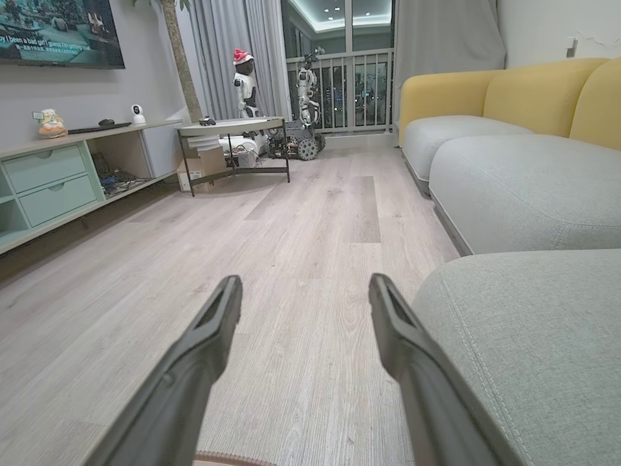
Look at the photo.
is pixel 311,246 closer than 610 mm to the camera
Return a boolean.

false

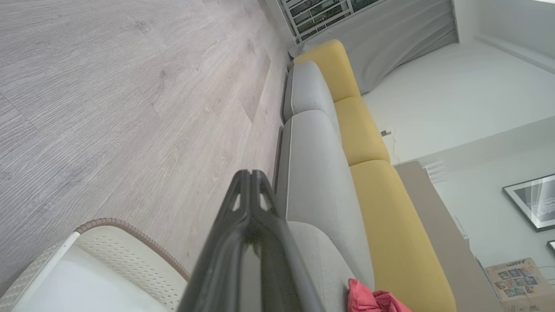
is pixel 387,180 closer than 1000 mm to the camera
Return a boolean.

false

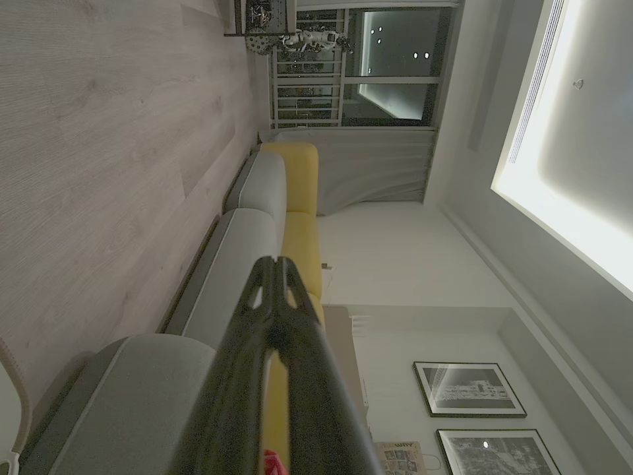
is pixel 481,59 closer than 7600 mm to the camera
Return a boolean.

true

